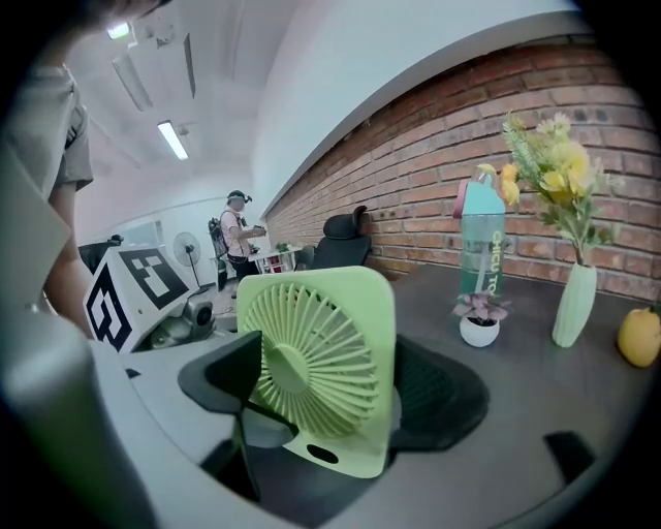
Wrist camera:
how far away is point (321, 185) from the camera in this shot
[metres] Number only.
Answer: 1.13
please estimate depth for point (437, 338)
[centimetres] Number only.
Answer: 21
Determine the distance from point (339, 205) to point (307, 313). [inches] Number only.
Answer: 39
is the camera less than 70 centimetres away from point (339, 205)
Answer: no
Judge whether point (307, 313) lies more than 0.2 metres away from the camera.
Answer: no
